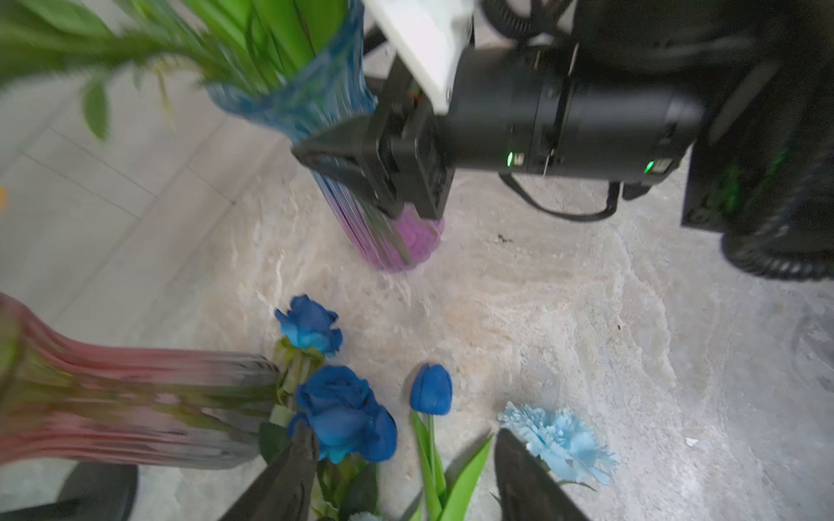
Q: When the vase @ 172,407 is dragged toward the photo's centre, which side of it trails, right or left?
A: left
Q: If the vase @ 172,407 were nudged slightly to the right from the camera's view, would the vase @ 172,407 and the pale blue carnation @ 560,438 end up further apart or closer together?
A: closer together
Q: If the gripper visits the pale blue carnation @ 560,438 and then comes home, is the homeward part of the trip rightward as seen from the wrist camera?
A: no
